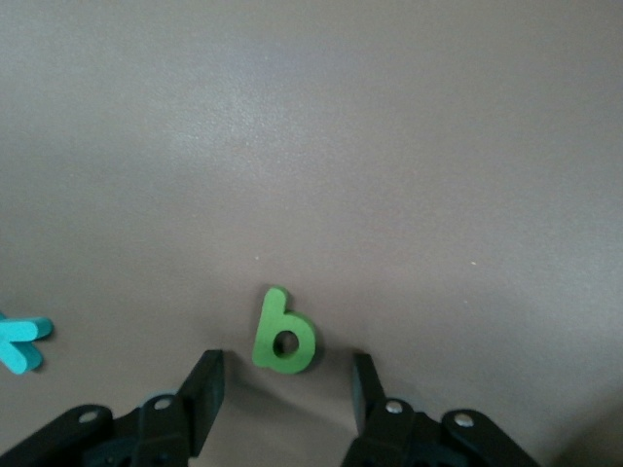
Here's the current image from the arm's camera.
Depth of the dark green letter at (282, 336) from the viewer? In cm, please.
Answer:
15.8
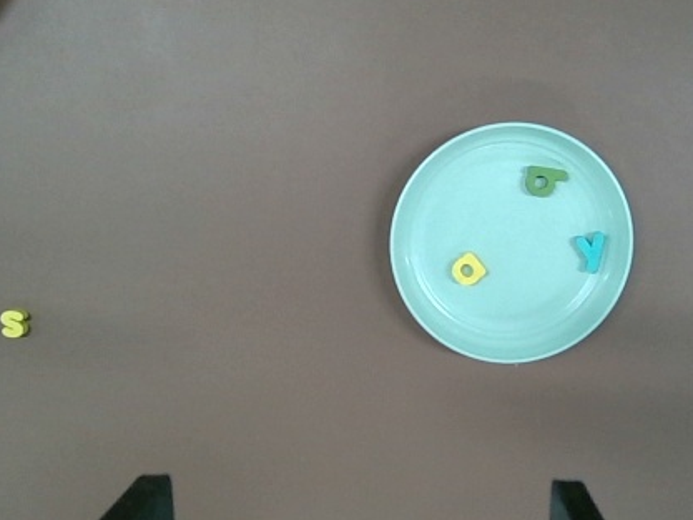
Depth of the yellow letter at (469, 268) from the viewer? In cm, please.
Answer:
53.8
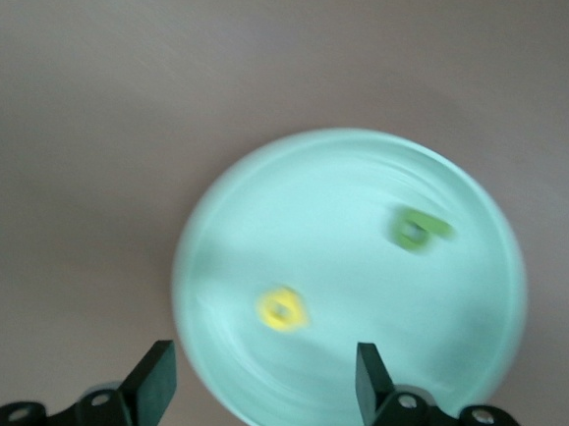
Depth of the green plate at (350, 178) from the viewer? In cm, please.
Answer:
22.5
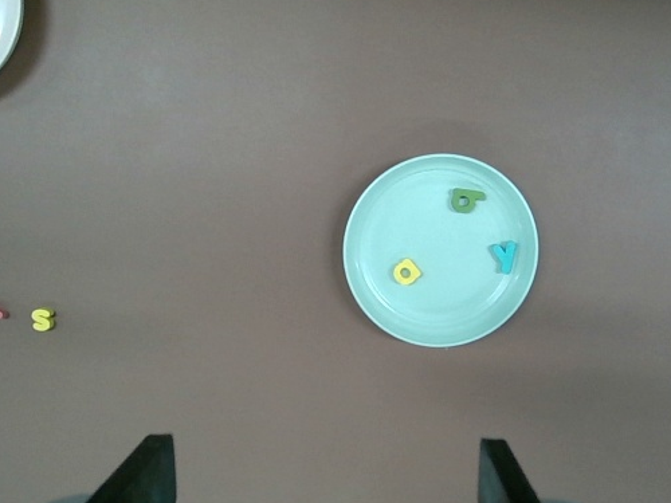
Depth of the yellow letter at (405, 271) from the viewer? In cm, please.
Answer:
54.5
